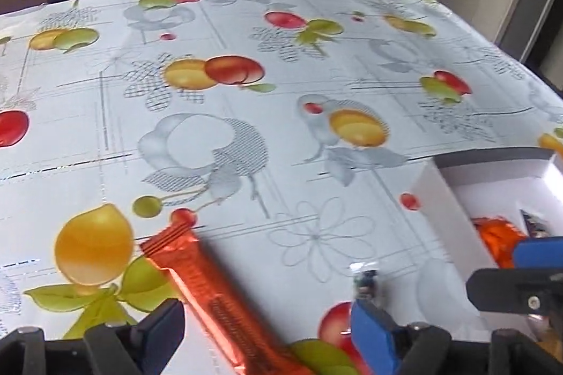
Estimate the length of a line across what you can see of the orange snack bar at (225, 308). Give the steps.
Actual size: about 2.9 cm
Edge pixels: (202, 326), (244, 295)
Apparent size = sqrt((244 - 202)^2 + (326 - 295)^2) = 52 px
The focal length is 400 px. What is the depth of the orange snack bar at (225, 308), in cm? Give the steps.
Depth = focal length * actual size / apparent size = 400 * 2.9 / 52 = 22.3 cm
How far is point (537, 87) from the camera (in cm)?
45.4
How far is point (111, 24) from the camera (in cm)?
42.8
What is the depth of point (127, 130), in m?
0.308
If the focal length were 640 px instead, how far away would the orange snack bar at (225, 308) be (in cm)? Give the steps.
Depth = focal length * actual size / apparent size = 640 * 2.9 / 52 = 35.7 cm
